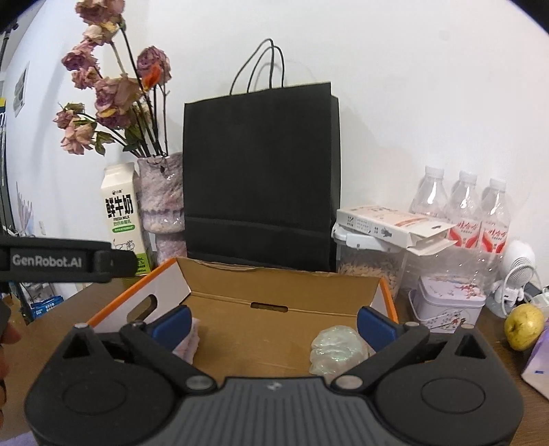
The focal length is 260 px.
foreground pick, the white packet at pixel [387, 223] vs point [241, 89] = white packet at pixel [387, 223]
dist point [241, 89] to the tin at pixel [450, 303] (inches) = 19.7
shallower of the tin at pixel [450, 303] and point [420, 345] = point [420, 345]
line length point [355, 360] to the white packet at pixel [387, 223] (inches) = 6.7
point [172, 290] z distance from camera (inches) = 14.8
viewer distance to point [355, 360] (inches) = 8.8
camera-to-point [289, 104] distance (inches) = 11.6
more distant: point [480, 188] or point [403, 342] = point [480, 188]
